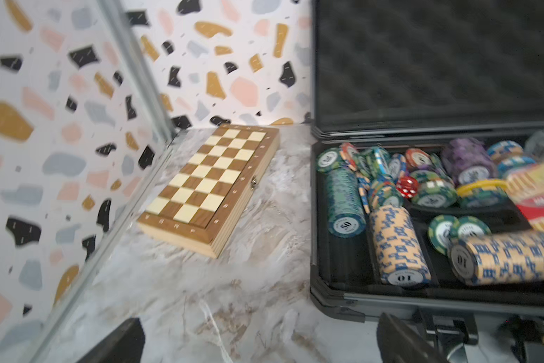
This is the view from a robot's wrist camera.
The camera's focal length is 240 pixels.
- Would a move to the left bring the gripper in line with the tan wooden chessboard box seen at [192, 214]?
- Yes.
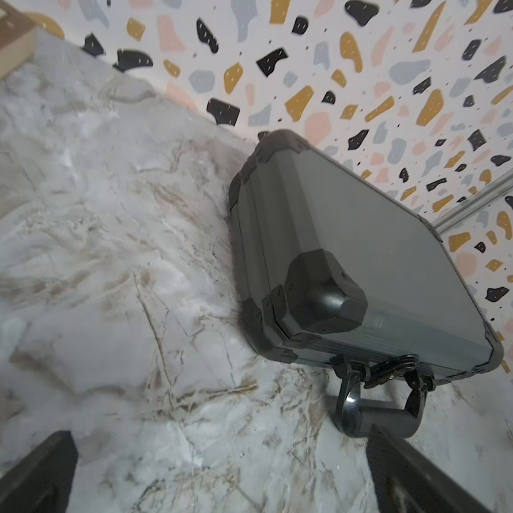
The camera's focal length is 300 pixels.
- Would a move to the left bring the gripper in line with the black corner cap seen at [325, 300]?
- No.
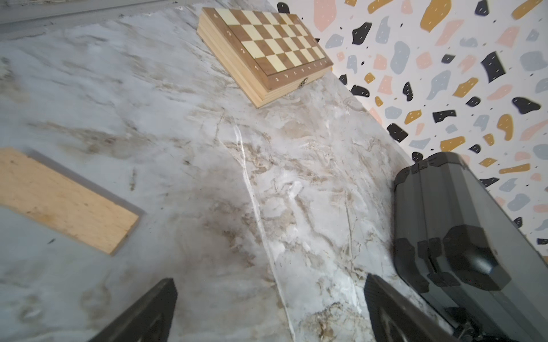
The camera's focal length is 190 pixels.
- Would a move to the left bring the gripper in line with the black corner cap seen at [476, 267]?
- No.
